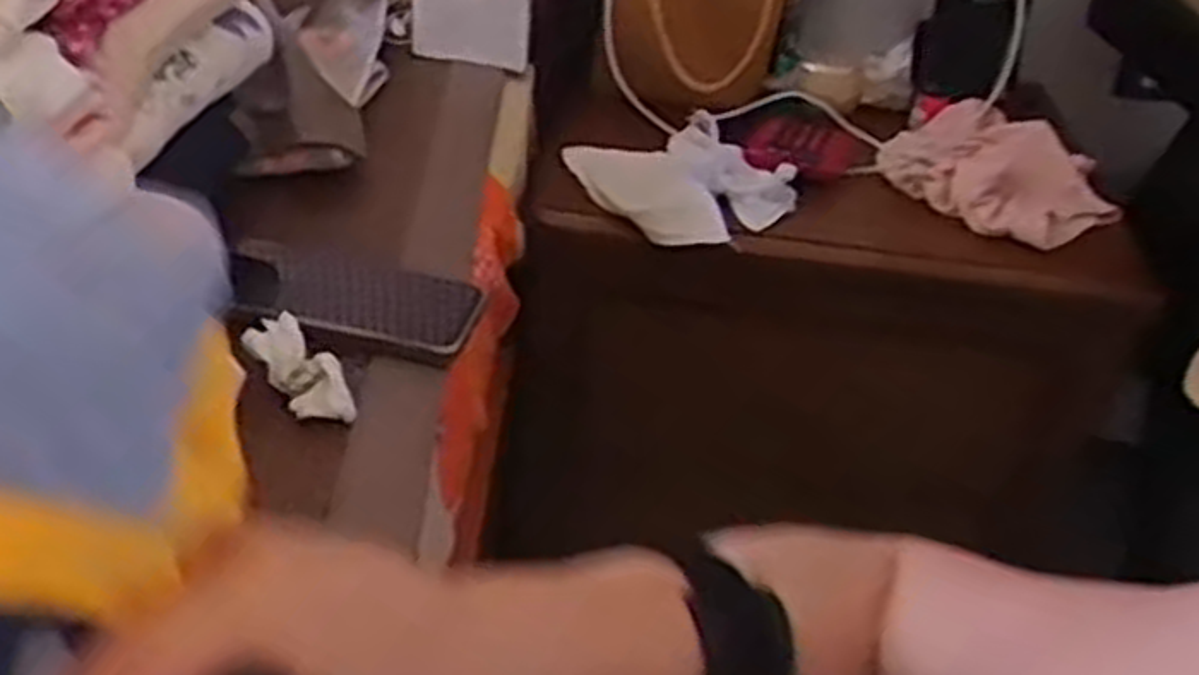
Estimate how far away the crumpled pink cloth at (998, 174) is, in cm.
101.1
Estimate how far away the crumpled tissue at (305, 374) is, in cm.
64.1
